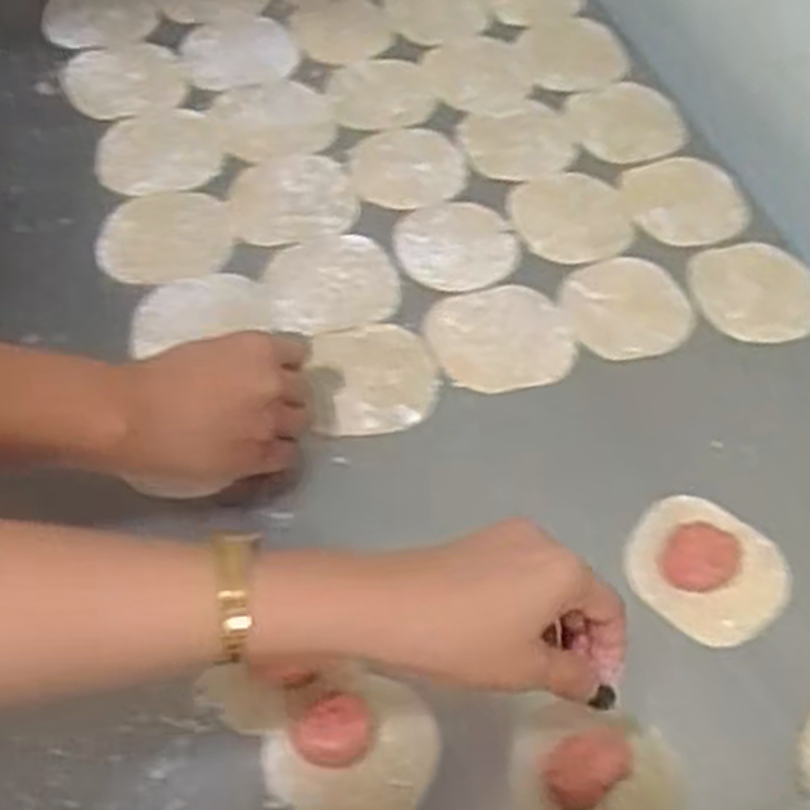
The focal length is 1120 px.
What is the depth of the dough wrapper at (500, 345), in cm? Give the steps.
Edges: (424, 339), (575, 339)
Real size ≈ 9.3 cm
Size in the image = 575 - 424 = 151 px
Depth = focal length × real size / size in the image = 1120 × 9.3 / 151 = 69.0 cm
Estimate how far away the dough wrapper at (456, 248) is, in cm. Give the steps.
Edges: (392, 245), (519, 245)
Real size ≈ 8.3 cm
Size in the image = 519 - 392 = 127 px
Depth = focal length × real size / size in the image = 1120 × 8.3 / 127 = 73.2 cm
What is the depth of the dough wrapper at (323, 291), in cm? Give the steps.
Edges: (261, 285), (401, 285)
Real size ≈ 8.9 cm
Size in the image = 401 - 261 = 140 px
Depth = focal length × real size / size in the image = 1120 × 8.9 / 140 = 71.2 cm
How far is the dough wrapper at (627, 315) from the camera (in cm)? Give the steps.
Edges: (560, 308), (693, 308)
Real size ≈ 8.3 cm
Size in the image = 693 - 560 = 133 px
Depth = focal length × real size / size in the image = 1120 × 8.3 / 133 = 69.9 cm
